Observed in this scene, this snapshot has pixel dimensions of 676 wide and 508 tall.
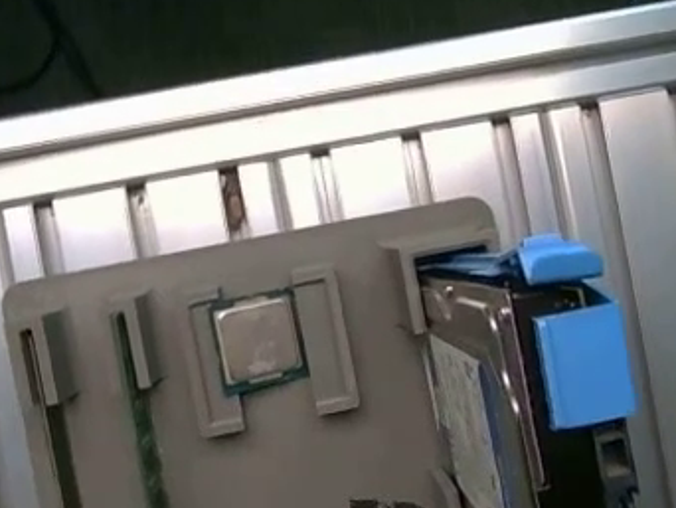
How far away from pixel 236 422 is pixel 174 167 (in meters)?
0.110

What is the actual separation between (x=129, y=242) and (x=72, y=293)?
31 millimetres

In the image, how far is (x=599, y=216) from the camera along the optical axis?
1.114 feet

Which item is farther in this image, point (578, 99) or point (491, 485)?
point (578, 99)

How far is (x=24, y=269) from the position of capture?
33.0cm

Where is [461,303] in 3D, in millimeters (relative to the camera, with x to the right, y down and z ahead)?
(36, 14, 226)

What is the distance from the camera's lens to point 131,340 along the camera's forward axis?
0.301m

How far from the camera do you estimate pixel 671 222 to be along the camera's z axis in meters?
0.340

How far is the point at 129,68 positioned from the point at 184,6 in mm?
123

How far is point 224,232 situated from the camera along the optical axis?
0.332 meters

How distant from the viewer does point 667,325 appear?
34.0 cm

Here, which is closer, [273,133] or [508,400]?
[508,400]

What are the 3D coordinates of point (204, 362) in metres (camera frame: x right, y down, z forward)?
(-0.054, 0.044, 0.316)

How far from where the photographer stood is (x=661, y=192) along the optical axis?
340 mm

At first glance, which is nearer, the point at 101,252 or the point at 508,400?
the point at 508,400

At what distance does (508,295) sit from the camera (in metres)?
0.182

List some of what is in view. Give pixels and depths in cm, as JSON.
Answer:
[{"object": "disk", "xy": [475, 420], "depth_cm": 23.9}, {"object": "processor chip", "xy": [257, 344], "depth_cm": 31.6}, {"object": "grey holder tray", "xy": [305, 483], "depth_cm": 32.5}]

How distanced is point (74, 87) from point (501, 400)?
3.553 ft
